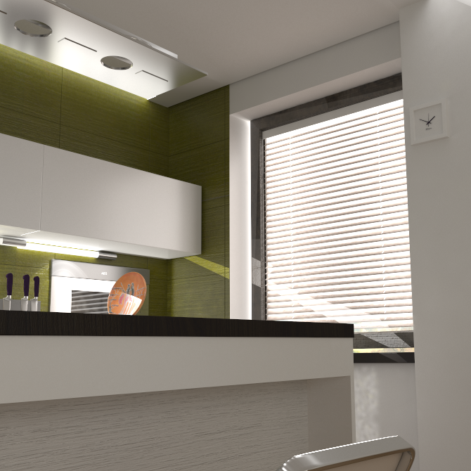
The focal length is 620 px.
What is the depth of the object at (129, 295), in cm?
218.2
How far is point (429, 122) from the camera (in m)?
2.837
